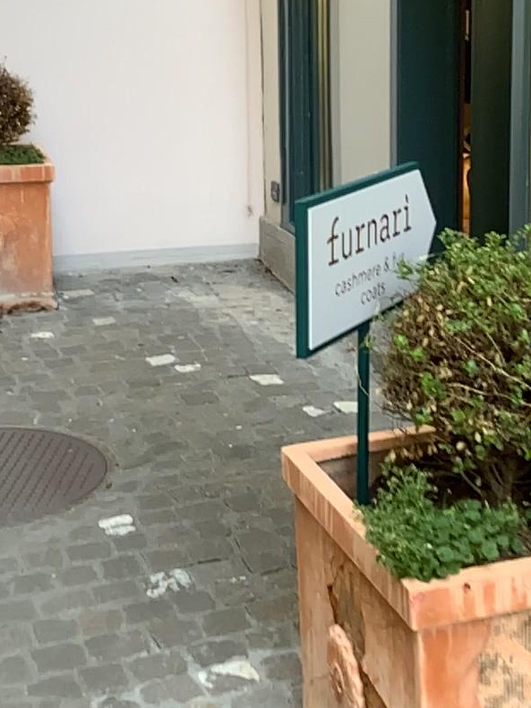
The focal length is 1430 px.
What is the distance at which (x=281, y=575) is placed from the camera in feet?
10.4

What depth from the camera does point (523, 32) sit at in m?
3.55

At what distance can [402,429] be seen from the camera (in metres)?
2.17

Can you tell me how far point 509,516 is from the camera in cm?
203

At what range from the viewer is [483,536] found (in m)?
1.98

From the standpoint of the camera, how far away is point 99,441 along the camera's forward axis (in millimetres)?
3994

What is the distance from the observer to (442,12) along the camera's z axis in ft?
14.4

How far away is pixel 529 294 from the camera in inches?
81.5

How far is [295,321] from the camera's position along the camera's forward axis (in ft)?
6.80
